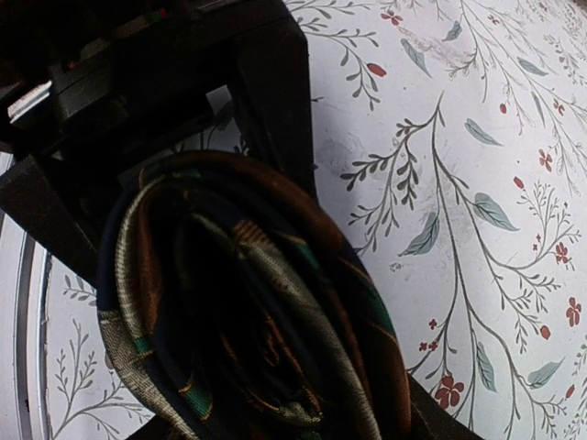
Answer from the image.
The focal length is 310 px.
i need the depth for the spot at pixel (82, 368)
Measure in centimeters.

About 10.4 centimeters

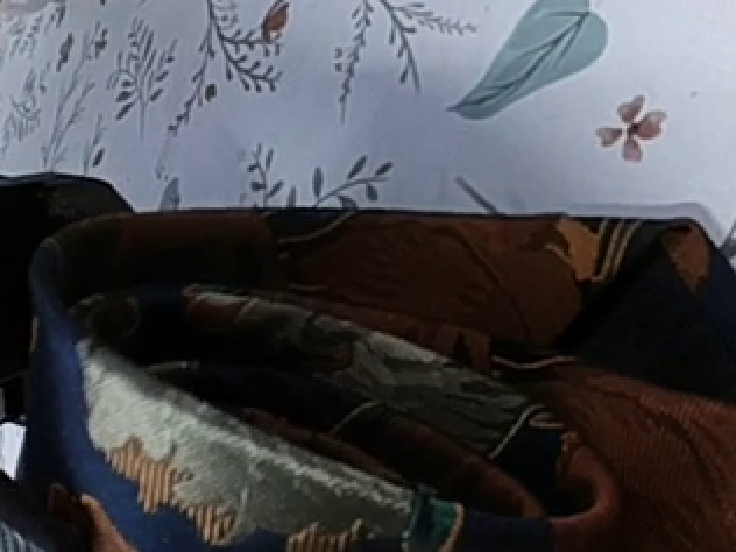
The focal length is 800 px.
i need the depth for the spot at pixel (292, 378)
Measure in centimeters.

About 9.7 centimeters

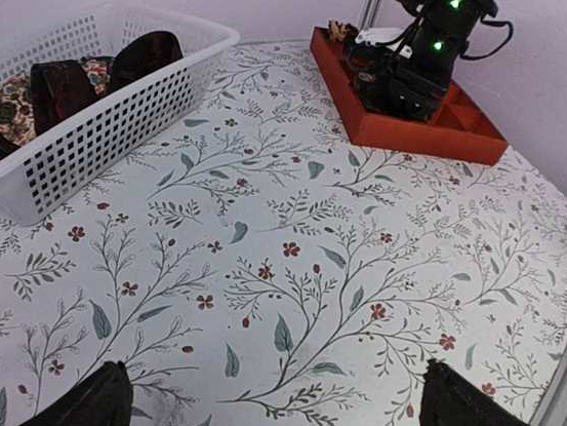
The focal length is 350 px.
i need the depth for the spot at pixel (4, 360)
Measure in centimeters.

About 18.8 centimeters

